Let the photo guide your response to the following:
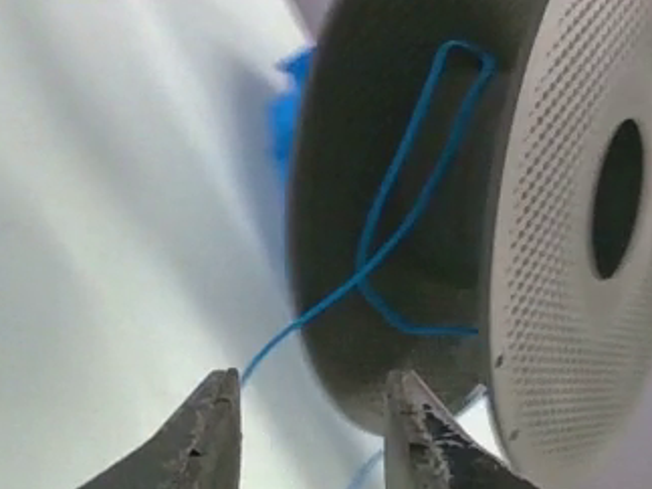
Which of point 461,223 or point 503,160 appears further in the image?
point 461,223

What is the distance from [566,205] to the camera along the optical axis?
0.256 m

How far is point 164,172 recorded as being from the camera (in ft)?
1.756

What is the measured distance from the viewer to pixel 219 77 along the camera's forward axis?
646 millimetres

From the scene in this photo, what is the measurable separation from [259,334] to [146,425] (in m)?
0.133

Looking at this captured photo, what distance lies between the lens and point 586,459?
0.307 m

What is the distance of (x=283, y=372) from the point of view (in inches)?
21.98

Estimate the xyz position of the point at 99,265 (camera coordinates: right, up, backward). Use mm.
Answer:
(-118, -11, -451)

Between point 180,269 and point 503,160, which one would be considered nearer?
point 503,160

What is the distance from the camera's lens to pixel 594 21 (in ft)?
0.807

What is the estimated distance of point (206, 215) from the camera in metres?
0.556

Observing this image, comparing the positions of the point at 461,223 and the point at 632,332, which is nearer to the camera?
the point at 461,223

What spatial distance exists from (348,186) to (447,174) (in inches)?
1.87

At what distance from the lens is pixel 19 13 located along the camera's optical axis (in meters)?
0.481

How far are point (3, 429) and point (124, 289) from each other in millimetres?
116

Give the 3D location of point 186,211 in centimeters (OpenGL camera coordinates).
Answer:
(-8.6, 2.0, -53.8)

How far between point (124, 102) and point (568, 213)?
343mm

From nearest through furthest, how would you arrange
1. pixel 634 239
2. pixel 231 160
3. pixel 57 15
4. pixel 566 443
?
pixel 566 443 → pixel 634 239 → pixel 57 15 → pixel 231 160

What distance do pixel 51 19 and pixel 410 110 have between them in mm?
295

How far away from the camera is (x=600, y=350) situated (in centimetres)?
30.4

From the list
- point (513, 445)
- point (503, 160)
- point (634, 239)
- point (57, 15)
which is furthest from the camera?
point (57, 15)

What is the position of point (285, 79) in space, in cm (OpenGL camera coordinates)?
(-3.4, 13.8, -73.9)

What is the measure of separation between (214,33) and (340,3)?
1.404 ft
